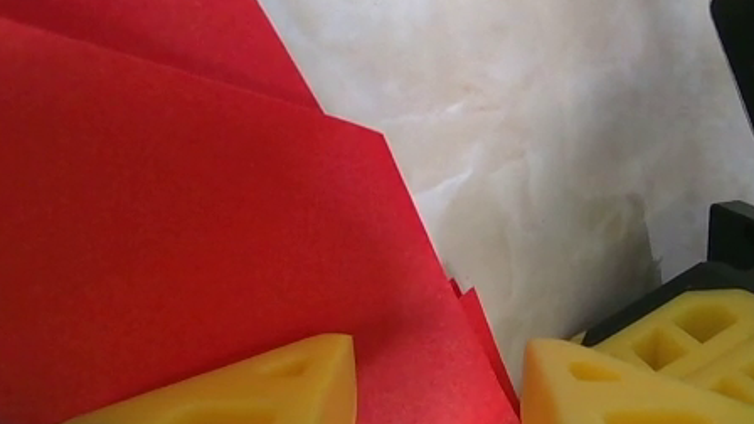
1. How far from the camera would you say the red paper at <133, 224> is (cm)?
Roughly 7.3 cm from the viewpoint.
2. How far is the red paper at <133, 224> laterally from where the fingertips are (cm)?
For the red paper at <133, 224>: 3.4 cm to the left.
3. Quick one: in the hand's frame, is the red paper at <133, 224> up or down from the tool line, and how far (cm)?
That's 3.0 cm up, gripper frame.
